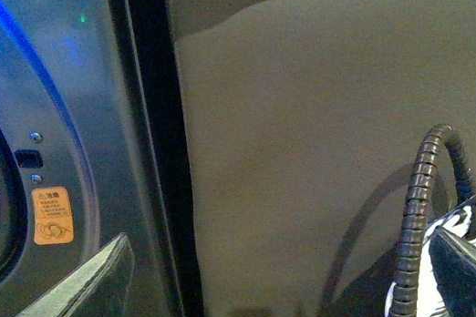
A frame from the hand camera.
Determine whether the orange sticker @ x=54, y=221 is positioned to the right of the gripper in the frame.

no

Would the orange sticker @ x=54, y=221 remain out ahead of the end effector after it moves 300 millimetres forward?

no

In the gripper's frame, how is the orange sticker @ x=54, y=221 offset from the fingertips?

left by 170 millimetres, down by 134 millimetres, forward by 165 millimetres

